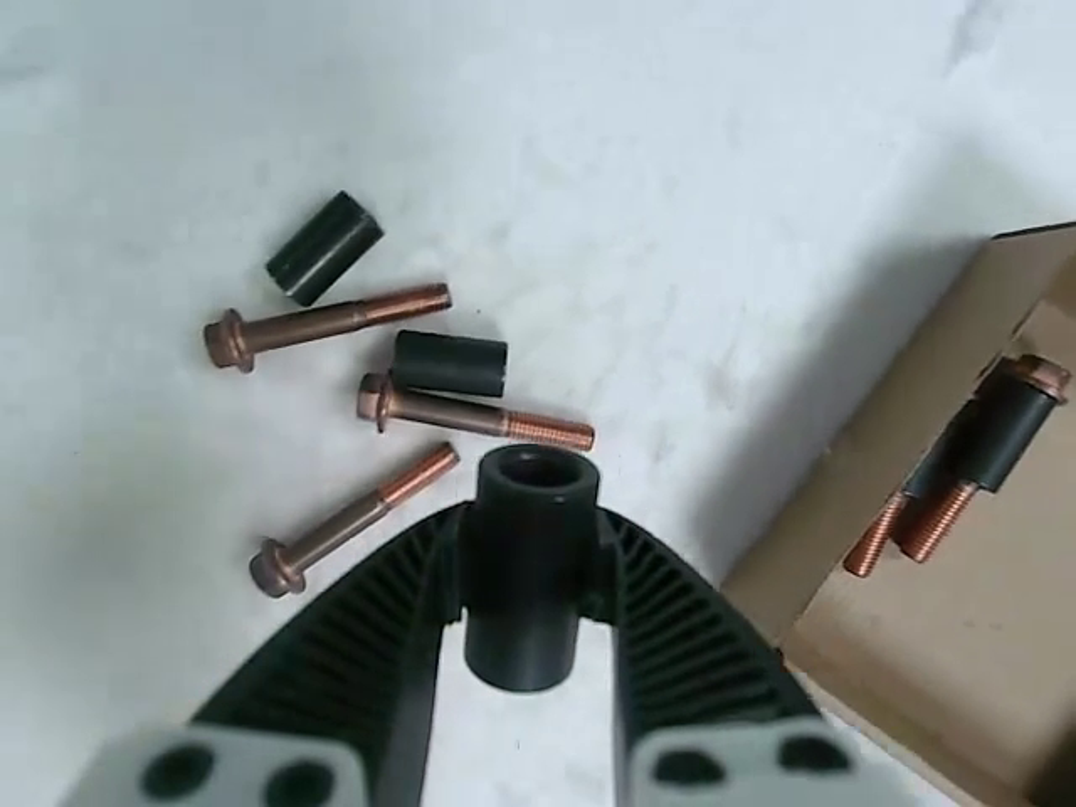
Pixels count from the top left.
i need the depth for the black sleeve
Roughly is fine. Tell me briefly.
Measured from the camera, the black sleeve is 0.12 m away.
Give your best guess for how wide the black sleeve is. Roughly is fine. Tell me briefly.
The estimated width of the black sleeve is 0.03 m.
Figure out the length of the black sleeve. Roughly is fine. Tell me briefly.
Judging from the image, the black sleeve is about 0.04 m long.
